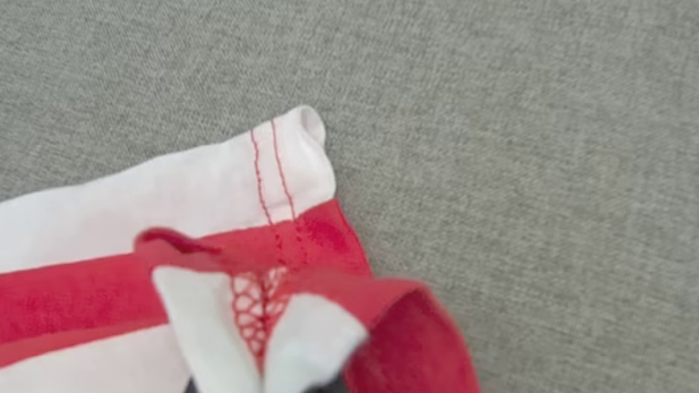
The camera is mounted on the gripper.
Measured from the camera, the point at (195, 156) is 14.8 cm away.
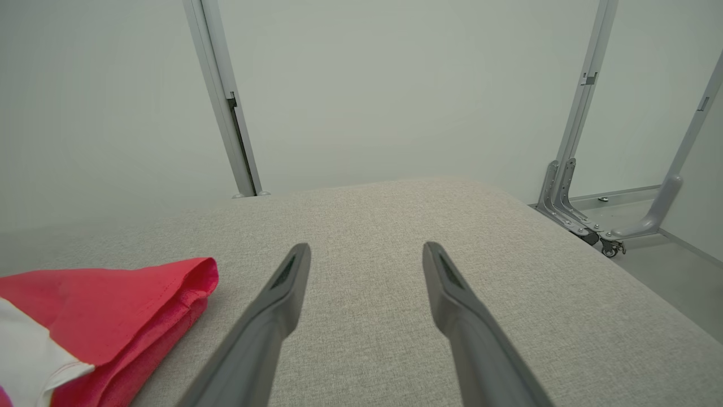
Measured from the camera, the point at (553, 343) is 20.4 cm away.
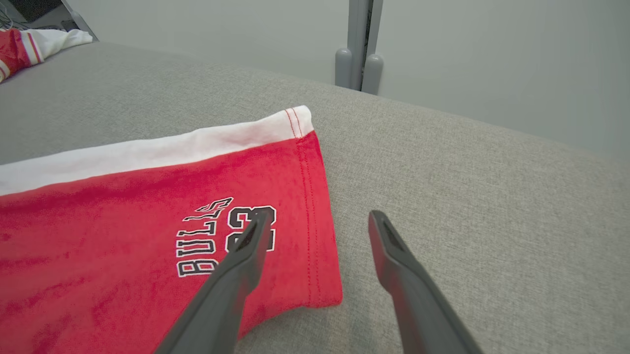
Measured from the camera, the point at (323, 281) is 14.2 cm away.
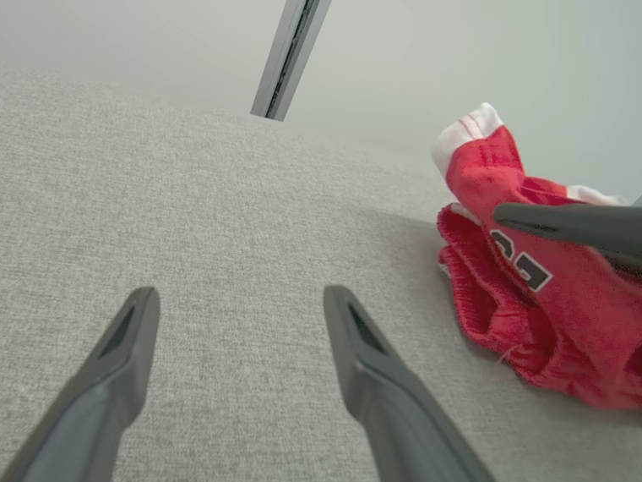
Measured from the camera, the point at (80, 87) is 30.4 cm away.
